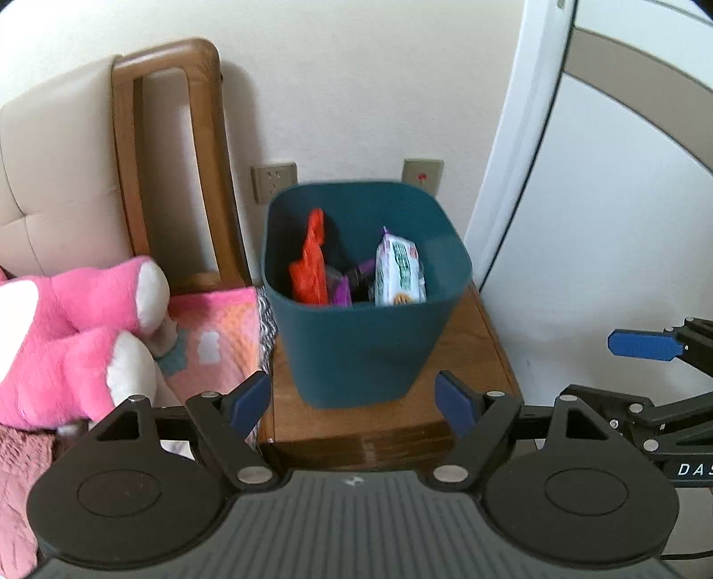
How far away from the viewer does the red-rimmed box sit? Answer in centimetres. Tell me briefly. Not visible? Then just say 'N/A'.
N/A
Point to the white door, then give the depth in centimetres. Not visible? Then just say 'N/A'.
(602, 223), 40.8 centimetres
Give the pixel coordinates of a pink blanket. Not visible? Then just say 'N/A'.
(214, 339)
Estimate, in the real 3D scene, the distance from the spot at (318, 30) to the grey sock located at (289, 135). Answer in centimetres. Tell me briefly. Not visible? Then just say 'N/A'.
N/A
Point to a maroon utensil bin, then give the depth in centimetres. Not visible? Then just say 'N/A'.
N/A
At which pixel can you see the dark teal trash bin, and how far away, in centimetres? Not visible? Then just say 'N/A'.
(357, 352), 34.9 centimetres
